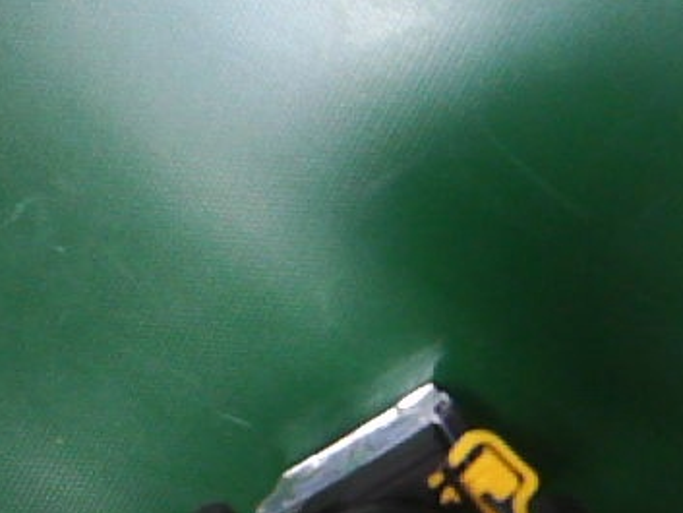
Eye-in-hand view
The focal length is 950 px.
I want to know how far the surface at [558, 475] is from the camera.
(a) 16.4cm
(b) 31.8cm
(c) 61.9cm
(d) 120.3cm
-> a
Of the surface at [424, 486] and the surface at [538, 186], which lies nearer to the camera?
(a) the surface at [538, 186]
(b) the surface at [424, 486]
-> b
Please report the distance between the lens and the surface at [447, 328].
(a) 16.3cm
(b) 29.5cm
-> a
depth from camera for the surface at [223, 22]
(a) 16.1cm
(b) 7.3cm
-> a
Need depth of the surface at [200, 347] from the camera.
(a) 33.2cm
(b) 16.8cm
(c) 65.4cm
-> b
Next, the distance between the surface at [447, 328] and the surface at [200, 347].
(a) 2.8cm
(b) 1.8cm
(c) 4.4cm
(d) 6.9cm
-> c
